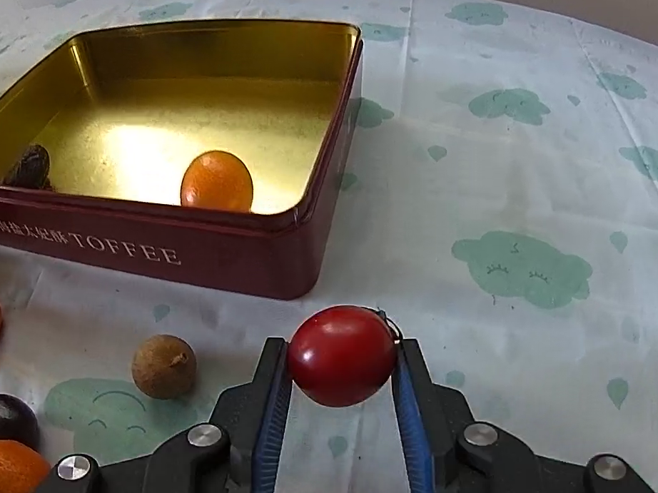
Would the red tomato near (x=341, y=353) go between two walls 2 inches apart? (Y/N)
Y
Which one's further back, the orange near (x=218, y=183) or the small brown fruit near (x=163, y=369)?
Farther: the orange
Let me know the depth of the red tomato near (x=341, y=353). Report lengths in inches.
Its depth is about 4.2 inches.
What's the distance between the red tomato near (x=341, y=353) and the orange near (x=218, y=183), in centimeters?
They're about 11.6 centimeters apart.
